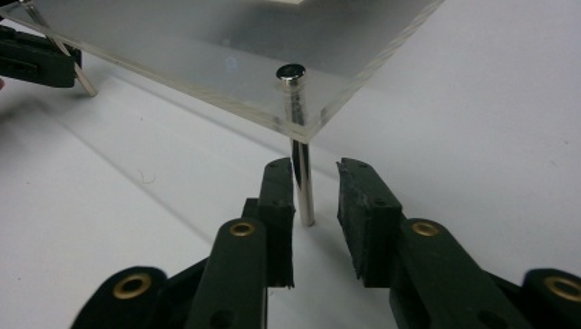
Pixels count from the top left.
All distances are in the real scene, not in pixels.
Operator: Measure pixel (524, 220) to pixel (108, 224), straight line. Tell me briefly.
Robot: About 18.8 cm apart.
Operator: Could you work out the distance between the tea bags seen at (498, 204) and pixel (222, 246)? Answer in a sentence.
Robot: I'd need a view that shows the tea bags, and this one doesn't.
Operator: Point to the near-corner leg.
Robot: (302, 165)
